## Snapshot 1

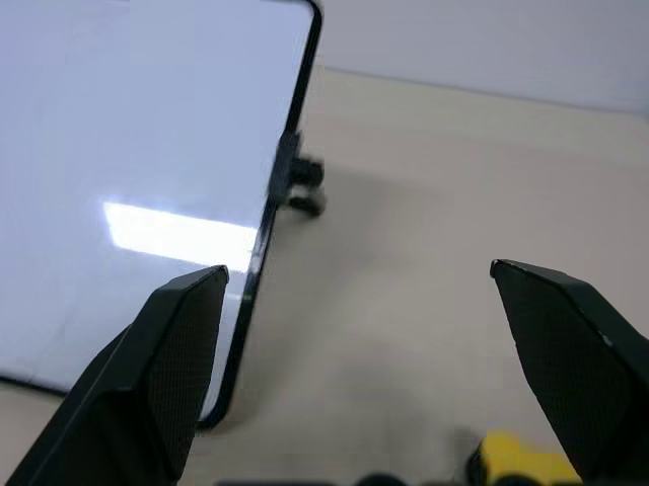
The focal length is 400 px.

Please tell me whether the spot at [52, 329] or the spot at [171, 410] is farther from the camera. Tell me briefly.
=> I'd go with the spot at [52, 329].
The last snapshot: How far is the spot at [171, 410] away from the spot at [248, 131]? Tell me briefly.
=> Looks like 140 mm.
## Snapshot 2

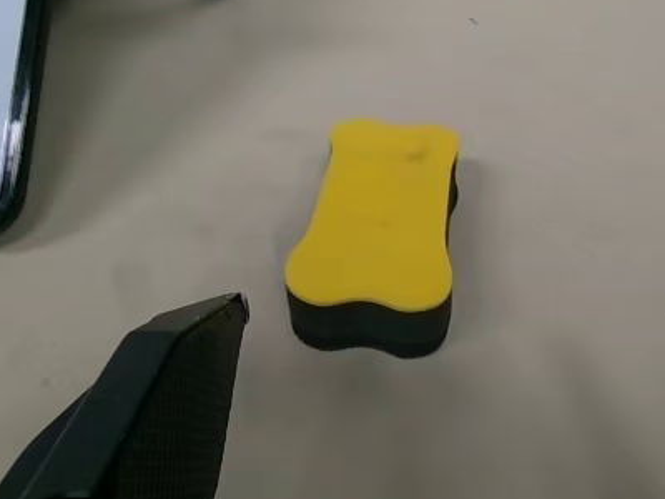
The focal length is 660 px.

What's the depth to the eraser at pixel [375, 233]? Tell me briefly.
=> About 148 mm.
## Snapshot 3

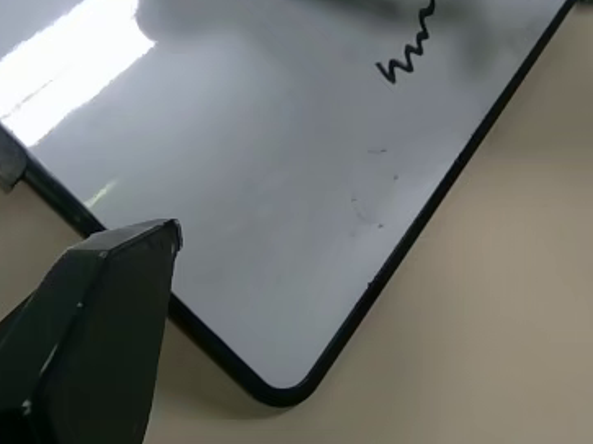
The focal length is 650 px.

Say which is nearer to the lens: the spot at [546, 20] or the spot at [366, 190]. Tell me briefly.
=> That's the spot at [366, 190].
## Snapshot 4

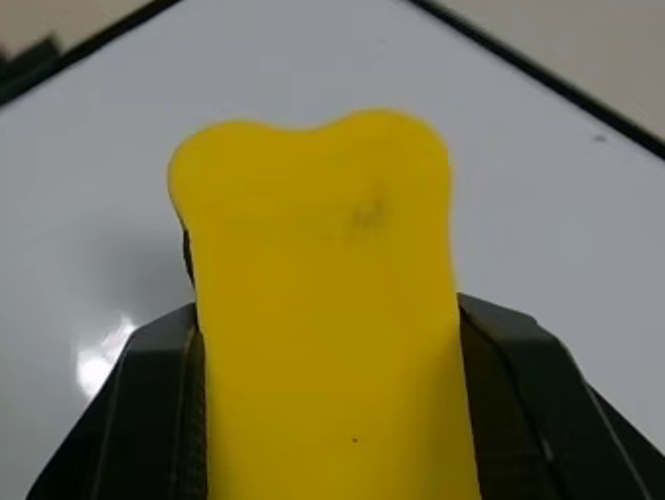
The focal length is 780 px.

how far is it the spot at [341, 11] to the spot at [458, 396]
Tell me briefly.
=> Straight line: 107 mm.
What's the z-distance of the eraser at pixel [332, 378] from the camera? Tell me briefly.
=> Roughly 90 mm from the viewpoint.
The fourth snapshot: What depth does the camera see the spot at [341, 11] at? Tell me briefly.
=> Around 171 mm.
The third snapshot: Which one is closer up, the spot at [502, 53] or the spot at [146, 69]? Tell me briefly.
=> Closer: the spot at [146, 69]
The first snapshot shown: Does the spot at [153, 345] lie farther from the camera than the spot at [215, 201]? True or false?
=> False
